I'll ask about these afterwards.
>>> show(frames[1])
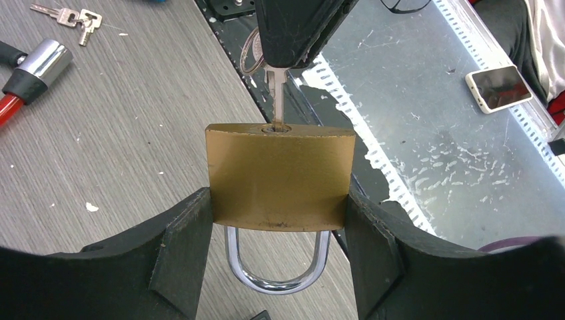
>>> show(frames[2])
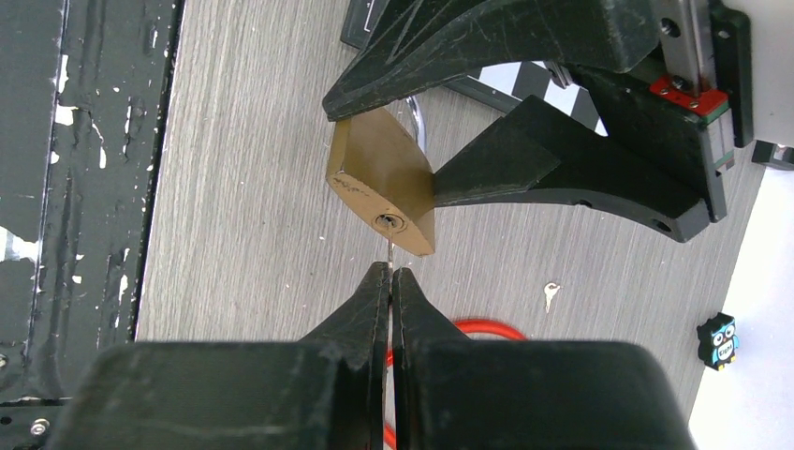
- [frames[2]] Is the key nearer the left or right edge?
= right
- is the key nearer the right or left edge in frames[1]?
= left
